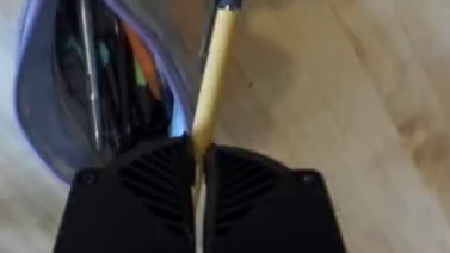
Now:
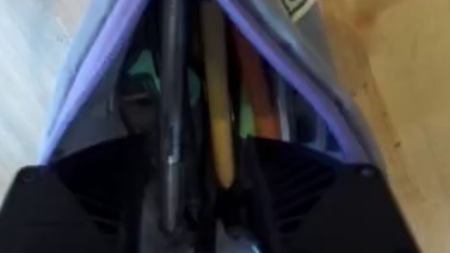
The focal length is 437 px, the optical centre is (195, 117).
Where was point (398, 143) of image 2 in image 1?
[250, 84]
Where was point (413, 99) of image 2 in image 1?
[253, 54]
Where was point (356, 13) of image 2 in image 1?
[204, 0]
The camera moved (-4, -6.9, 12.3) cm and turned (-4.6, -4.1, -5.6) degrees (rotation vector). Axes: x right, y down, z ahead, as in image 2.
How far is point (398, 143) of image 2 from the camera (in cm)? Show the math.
Match in image 1: (250, 84)
Lens distortion: small
Corrected for the turn = (250, 84) rotated by (4.6, 4.1, 5.6) degrees = (287, 55)
Shift in x = 287 − 398 = -111 px
Pixels from centre = 287 − 195 = 92 px
Depth = (focal length × move right − pixels from centre × move ahead) / shift = (437 × (-4) − 92 × 12.3) / (-111) = (-1748 − 1131.6) / (-111) = -2879.6 / (-111) = 25.9 cm
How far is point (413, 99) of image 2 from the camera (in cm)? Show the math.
Match in image 1: (253, 54)
Lens distortion: small
Corrected for the turn = (253, 54) rotated by (4.6, 4.1, 5.6) degrees = (294, 24)
Shift in x = 294 − 413 = -119 px
Pixels from centre = 294 − 195 = 99 px
Depth = (focal length × move right − pixels from centre × move ahead) / shift = (437 × (-4) − 99 × 12.3) / (-119) = (-1748 − 1217.7) / (-119) = -2965.7 / (-119) = 24.9 cm
